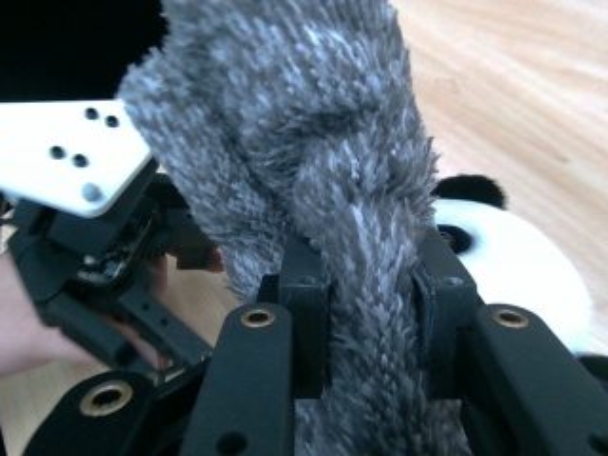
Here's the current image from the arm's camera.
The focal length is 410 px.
The spot at pixel x=346, y=54 is how far from the camera, in cm? Just the number.
7.2
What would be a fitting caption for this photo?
A black robotic gripper pinches a fuzzy grey item above a table.
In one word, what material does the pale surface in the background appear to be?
Wood
Of the two, the spot at pixel x=411, y=35 and the spot at pixel x=361, y=80, which one is farther back?
spot at pixel x=411, y=35
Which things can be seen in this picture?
A grey furry item, black gripper jaws, a second black mechanism with a white panel, part of a person's hand or arm, and a black-and-white panda-like object are in view.
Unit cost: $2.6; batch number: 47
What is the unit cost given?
The unit cost is $2.6.
What's the camera's distance to the grey fuzzy cloth at pixel x=322, y=170, in cm? Just the number.
7.9
